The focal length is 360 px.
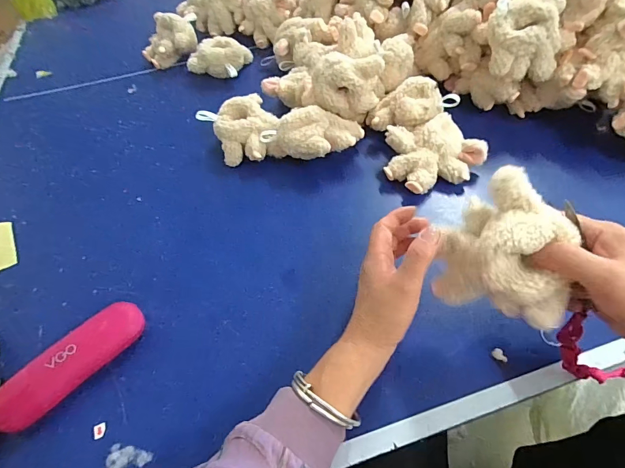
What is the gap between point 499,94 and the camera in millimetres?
534

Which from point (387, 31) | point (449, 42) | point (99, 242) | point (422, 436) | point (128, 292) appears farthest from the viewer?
point (387, 31)

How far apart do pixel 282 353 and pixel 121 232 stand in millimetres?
289

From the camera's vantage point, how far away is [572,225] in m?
0.283

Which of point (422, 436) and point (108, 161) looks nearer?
point (422, 436)

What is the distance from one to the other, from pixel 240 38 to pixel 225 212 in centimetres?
46.9

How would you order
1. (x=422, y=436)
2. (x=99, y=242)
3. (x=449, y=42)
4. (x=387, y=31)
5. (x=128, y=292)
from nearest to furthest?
1. (x=422, y=436)
2. (x=128, y=292)
3. (x=99, y=242)
4. (x=449, y=42)
5. (x=387, y=31)

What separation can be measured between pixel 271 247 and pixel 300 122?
179 millimetres

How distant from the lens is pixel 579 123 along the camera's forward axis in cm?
54.3

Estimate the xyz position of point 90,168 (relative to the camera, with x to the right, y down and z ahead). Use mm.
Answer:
(-355, -105, 600)

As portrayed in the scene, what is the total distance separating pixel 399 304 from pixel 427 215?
0.209 meters

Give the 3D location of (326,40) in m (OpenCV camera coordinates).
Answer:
(0.024, -0.342, 0.647)

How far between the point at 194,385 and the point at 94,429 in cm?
9.7

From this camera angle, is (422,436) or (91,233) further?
(91,233)

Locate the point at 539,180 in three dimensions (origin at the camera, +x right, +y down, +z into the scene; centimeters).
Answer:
(31.4, -7.4, 49.4)

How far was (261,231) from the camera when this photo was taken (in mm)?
494

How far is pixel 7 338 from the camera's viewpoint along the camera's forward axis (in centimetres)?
42.6

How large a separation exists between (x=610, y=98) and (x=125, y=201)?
0.686 m

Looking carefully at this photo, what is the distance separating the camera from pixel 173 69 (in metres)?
0.741

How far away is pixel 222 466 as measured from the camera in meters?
0.278

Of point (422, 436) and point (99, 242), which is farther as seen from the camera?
point (99, 242)

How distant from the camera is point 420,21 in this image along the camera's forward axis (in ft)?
1.877

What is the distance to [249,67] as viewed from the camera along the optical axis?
72.8 centimetres
